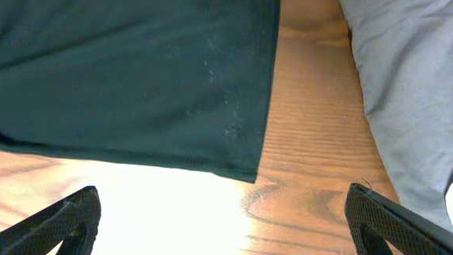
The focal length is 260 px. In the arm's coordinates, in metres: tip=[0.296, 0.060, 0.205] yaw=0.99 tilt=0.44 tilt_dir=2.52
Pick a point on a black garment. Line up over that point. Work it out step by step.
Black garment: pixel (124, 57)
Where the gripper would land: (217, 142)
Error right in the picture ≈ -0.115 m
Error up in the picture ≈ 0.102 m
Picture right, in the arm's axes = (cos(yaw), sin(yaw)) = (cos(0.99), sin(0.99)) = (0.549, 0.836)
Picture up, in the arm's axes = (-sin(yaw), cos(yaw)) = (-0.836, 0.549)
Move = error right × picture right + error up × picture up = -0.115 × (0.549, 0.836) + 0.102 × (-0.836, 0.549) = (-0.148, -0.040) m
Target = tip + move = (0.296, 0.060) + (-0.148, -0.040) = (0.148, 0.020) m
Length of the move = √((-0.148)² + (-0.040)²) = 0.153 m
Lined up before the move (within 0.02 m)? 0.153 ≥ 0.02, so no
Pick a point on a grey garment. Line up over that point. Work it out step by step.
Grey garment: pixel (407, 9)
Where the gripper would land: (217, 142)
Error right in the picture ≈ 0.221 m
Error up in the picture ≈ 0.158 m
Picture right, in the arm's axes = (cos(yaw), sin(yaw)) = (cos(0.99), sin(0.99)) = (0.549, 0.836)
Picture up, in the arm's axes = (-sin(yaw), cos(yaw)) = (-0.836, 0.549)
Move = error right × picture right + error up × picture up = 0.221 × (0.549, 0.836) + 0.158 × (-0.836, 0.549) = (-0.011, 0.271) m
Target = tip + move = (0.296, 0.060) + (-0.011, 0.271) = (0.285, 0.331) m
Length of the move = √((-0.011)² + 0.271²) = 0.271 m
Lined up before the move (within 0.02 m)? 0.271 ≥ 0.02, so no
